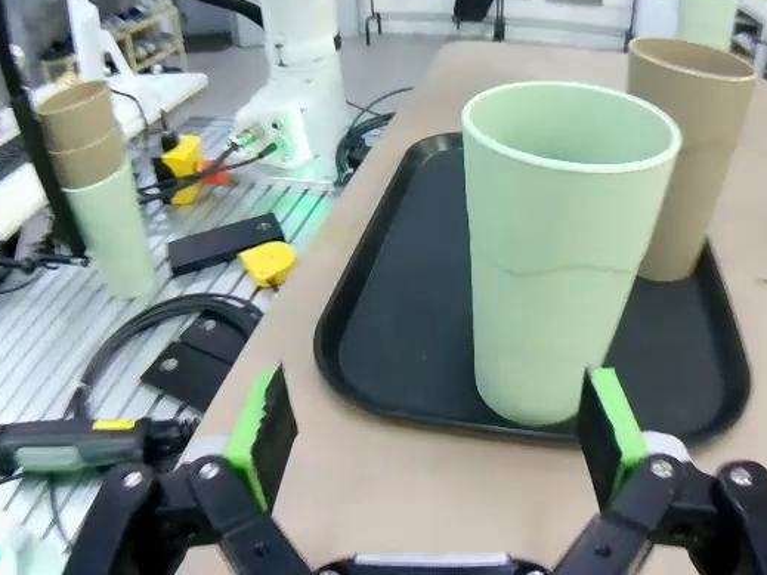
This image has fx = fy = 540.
In this frame rotated by 180 degrees, is the mint cup near column 585, row 209 to the left or right of the brown cup near column 77, row 117? Format: JSON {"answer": "left"}
If the gripper drifted off the tan cup near column 704, row 86 and ended up over the brown cup near column 77, row 117, which way did it drift, left or right? Format: JSON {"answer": "left"}
If a card slides sideways across the lens and the mint cup near column 585, row 209 is still visible after the tan cup near column 704, row 86 is hidden, which side did the card come from, right or left? Format: JSON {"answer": "right"}
With one ping from a sonar on the camera, would it pick up the echo off the tan cup near column 704, row 86 before the one off the brown cup near column 77, row 117? Format: JSON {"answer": "yes"}
